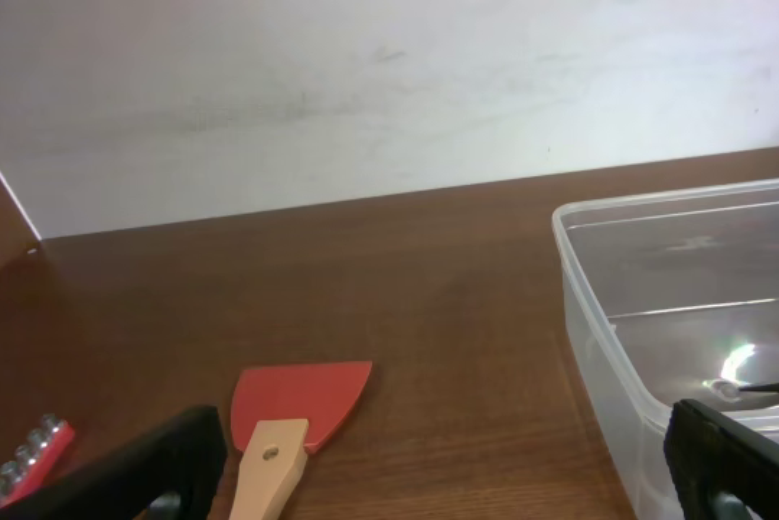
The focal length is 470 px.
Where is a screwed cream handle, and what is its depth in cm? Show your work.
Pixel: (271, 464)
Edge pixels: (240, 464), (301, 475)
Size in pixels = sqrt((301 - 240)**2 + (475 - 464)**2) = 62 px
Real size ~ 3.6 cm
Depth = focal length * real size / size in pixels = 470 * 3.6 / 62 = 27.3 cm
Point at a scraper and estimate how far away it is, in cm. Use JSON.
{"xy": [295, 399], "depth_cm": 31.3}
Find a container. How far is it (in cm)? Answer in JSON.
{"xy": [733, 282], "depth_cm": 35.2}
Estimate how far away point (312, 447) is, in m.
0.28
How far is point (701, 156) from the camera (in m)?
0.61
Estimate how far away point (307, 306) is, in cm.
42.7
